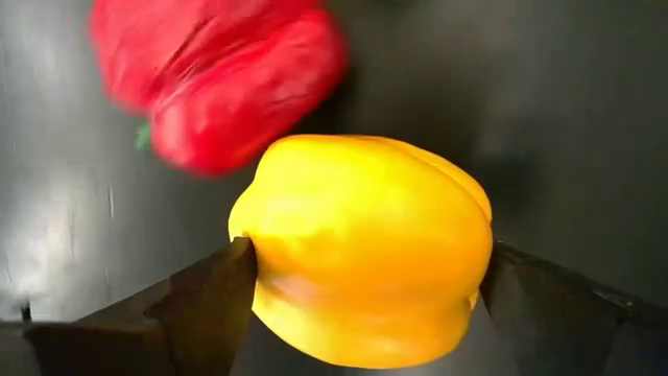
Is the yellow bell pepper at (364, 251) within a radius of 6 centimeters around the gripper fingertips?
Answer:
yes
